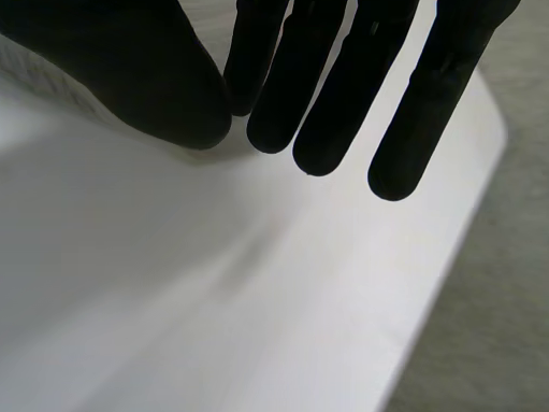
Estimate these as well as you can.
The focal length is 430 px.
Tell me which of the surface at (504, 66) and the surface at (126, 128) sits nearer to the lens.
Options: the surface at (504, 66) | the surface at (126, 128)
the surface at (126, 128)
Tell me which of the surface at (244, 244) and the surface at (486, 151) sits nearer to the lens.
Options: the surface at (244, 244) | the surface at (486, 151)
the surface at (244, 244)
Tell me which of the surface at (530, 80) and the surface at (273, 313) sits nearer to the lens.
Options: the surface at (530, 80) | the surface at (273, 313)
the surface at (273, 313)
Between the surface at (244, 244) and the surface at (273, 313), what's the distance?
Options: 16.5 cm | 1.9 cm | 8.1 cm | 4.0 cm
4.0 cm
How far does the camera sit from the surface at (226, 295)?
Options: 39.3 cm | 73.5 cm | 21.0 cm
21.0 cm
